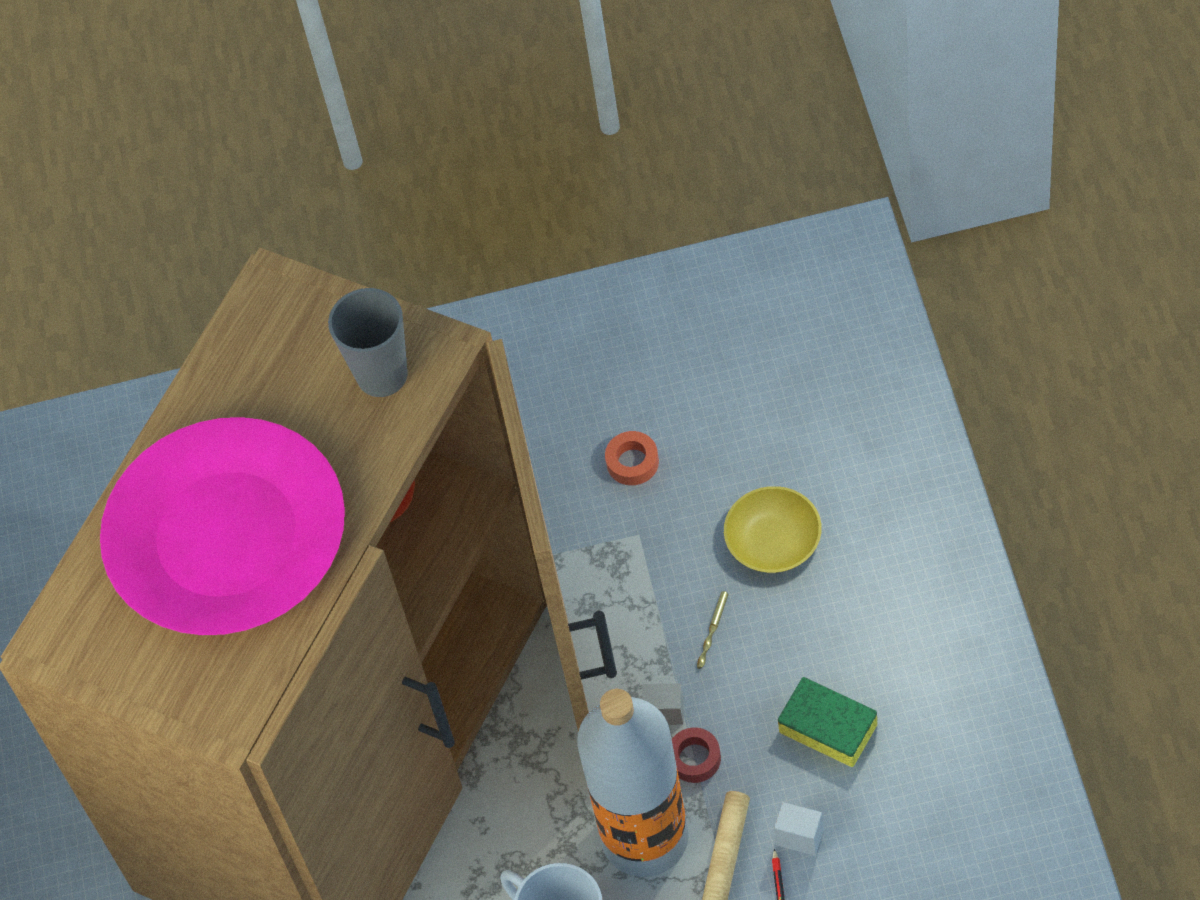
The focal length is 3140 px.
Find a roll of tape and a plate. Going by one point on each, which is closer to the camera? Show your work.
Roll of tape: at (696, 739), depth ≈ 318.3 cm
Plate: at (222, 526), depth ≈ 277.1 cm
Compare the depths: 277.1 < 318.3
Closer to the camera: plate
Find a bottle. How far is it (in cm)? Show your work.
Position in the image: (633, 784)
Opposite edges: (589, 793), (677, 771)
Size in pixels = √((677 - 589)² + (793 - 771)²) = 91 px
Physical size ≈ 8.6 cm
Distance from the camera = focal length · physical size / size in pixels = 3140 · 8.6 / 91 = 296.7 cm
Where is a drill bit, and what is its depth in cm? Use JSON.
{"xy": [713, 627], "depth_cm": 325.2}
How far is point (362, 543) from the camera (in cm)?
275.3
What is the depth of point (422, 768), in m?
3.053
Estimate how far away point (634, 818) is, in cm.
300.1
